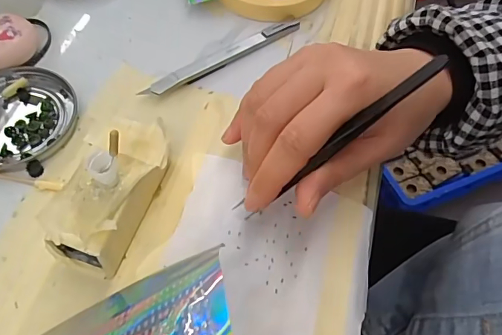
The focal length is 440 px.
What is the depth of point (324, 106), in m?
0.213
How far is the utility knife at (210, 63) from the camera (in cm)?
31.8
